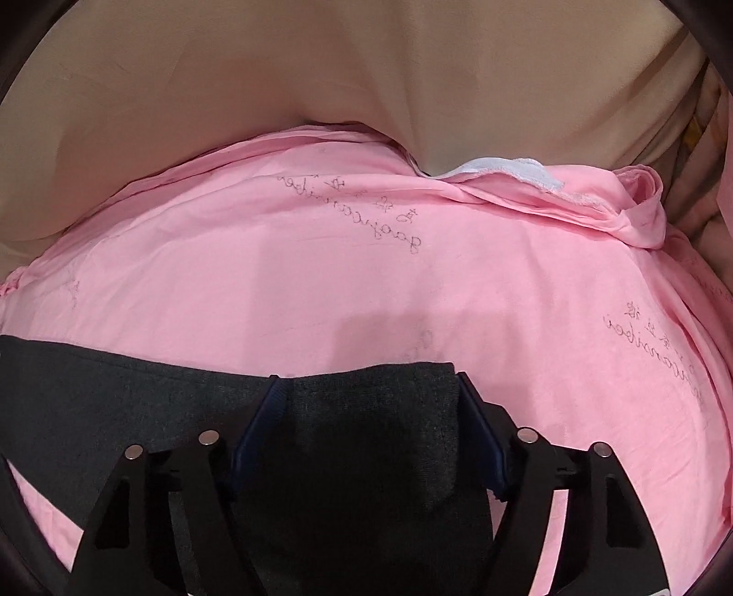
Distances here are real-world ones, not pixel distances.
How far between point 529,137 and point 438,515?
209 mm

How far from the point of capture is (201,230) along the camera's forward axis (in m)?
0.173

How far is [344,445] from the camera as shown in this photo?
97 millimetres

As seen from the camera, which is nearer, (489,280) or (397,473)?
(397,473)

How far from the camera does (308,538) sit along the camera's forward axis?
0.251ft

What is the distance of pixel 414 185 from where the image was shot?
0.165 meters

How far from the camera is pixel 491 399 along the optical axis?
10.4 centimetres

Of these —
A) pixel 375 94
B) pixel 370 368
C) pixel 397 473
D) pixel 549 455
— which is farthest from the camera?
pixel 375 94

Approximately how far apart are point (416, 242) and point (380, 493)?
124 mm

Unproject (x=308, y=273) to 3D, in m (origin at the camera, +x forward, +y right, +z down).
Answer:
(0.147, -0.032, -0.018)

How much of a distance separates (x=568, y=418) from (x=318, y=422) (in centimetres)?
10.5

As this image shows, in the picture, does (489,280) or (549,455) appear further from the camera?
(489,280)

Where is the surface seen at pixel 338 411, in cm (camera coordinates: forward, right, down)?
(10.5, -1.2, 4.1)

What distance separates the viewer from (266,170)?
0.608 feet

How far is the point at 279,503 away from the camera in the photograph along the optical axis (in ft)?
0.278

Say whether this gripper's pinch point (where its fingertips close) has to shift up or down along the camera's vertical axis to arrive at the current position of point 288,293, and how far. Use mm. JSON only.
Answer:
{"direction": "up", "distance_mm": 43}

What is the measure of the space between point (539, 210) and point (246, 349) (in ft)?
0.605

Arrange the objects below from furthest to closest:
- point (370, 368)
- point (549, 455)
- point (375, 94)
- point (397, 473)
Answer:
point (375, 94), point (370, 368), point (397, 473), point (549, 455)

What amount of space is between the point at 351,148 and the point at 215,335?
158mm

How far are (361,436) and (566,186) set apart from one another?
7.32 inches

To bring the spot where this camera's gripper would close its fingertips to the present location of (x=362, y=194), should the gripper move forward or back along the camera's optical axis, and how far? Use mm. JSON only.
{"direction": "forward", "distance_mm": 39}

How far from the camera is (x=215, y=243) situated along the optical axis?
16.6 centimetres

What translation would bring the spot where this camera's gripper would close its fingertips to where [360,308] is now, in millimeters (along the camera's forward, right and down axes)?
(5, -5, -36)

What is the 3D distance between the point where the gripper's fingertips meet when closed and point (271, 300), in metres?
0.065

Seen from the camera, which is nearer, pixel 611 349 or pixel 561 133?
pixel 611 349

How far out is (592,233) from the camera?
0.450 feet

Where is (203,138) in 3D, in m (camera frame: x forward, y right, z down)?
(0.173, -0.136, -0.138)
